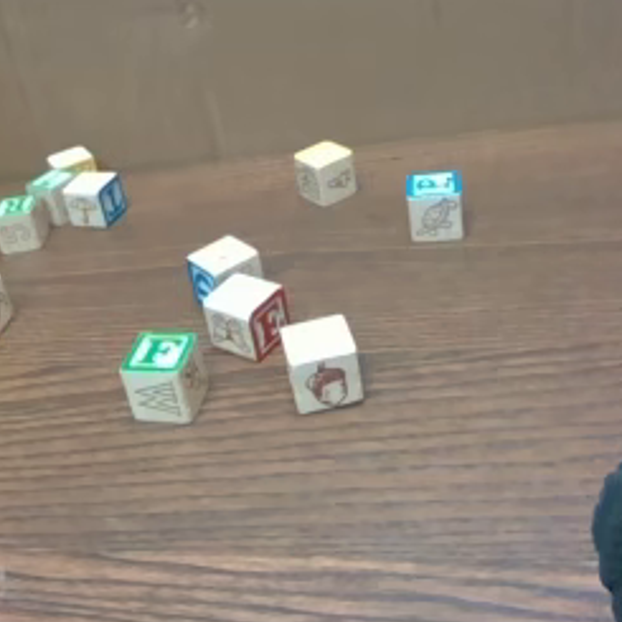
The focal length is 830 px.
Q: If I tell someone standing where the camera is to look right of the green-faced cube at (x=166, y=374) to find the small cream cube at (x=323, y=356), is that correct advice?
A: yes
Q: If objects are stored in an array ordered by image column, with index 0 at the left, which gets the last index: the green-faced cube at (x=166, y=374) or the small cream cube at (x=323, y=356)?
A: the small cream cube
